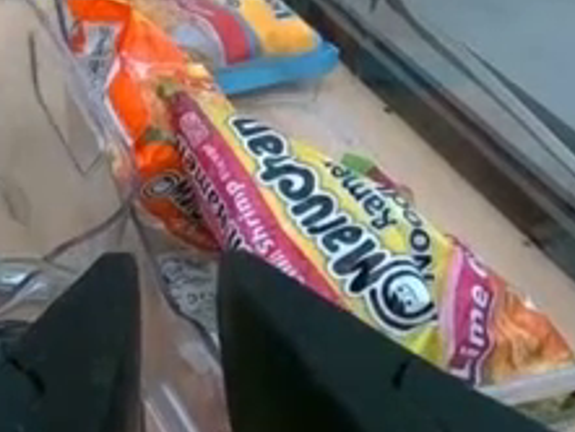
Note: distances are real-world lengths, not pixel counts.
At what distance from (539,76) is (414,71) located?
163.2 centimetres

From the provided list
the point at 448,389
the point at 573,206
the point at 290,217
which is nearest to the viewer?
the point at 448,389

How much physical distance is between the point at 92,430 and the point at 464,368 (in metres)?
0.20

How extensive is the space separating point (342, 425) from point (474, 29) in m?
2.15

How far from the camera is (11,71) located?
0.45 meters

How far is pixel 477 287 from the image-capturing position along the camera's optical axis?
0.26 metres

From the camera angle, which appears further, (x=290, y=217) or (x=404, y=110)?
(x=404, y=110)

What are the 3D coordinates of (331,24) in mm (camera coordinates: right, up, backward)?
(24, 112, -503)

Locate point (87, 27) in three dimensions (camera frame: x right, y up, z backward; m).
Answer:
(-0.078, 0.074, -0.321)

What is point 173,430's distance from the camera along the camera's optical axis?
0.31 m

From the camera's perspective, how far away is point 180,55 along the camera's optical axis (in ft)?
1.04

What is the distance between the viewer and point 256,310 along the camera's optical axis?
89 mm

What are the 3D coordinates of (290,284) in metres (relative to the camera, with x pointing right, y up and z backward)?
(0.000, -0.008, -0.098)

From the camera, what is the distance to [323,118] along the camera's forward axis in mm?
465

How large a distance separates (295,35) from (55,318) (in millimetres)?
402

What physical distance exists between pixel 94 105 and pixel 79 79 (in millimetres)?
19

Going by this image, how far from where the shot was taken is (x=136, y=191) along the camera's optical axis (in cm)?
27.4

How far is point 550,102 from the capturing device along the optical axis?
6.413 ft

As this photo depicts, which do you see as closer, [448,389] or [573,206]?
[448,389]

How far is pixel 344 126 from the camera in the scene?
0.46 m

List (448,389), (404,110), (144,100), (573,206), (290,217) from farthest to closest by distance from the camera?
1. (404,110)
2. (573,206)
3. (144,100)
4. (290,217)
5. (448,389)

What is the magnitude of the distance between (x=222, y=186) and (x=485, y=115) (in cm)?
22.9

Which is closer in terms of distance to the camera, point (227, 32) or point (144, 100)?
point (144, 100)
